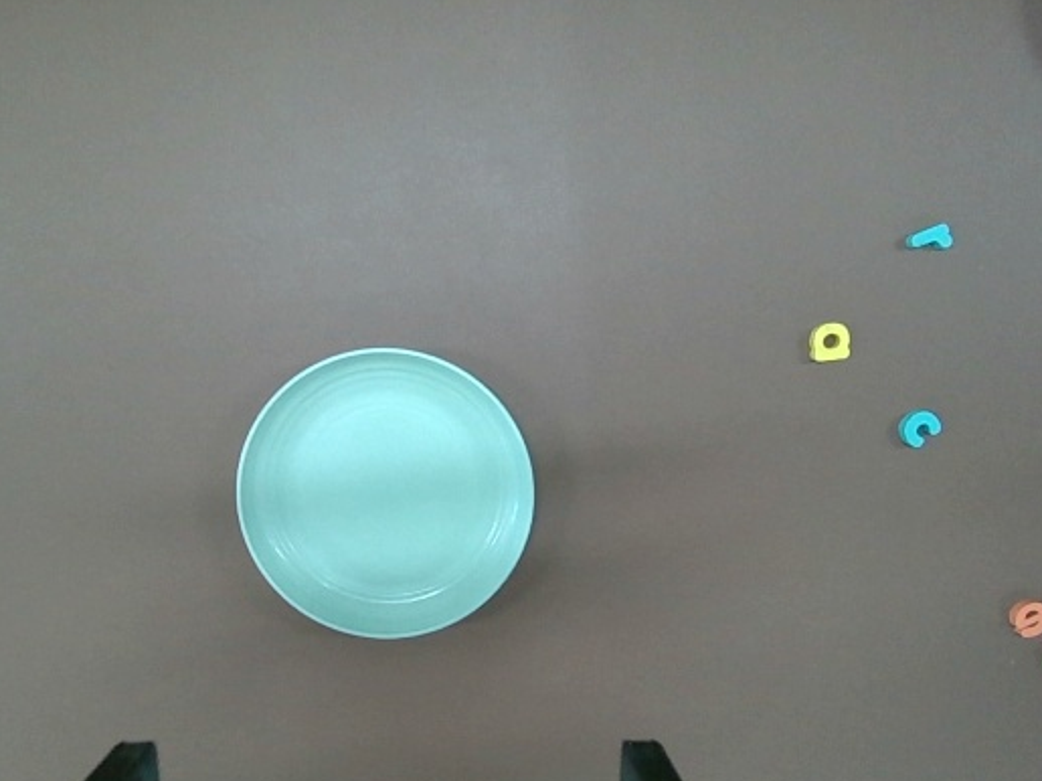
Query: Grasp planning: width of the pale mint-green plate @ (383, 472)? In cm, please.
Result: 19.5 cm.
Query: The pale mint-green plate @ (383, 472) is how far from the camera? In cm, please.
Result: 53.8 cm.
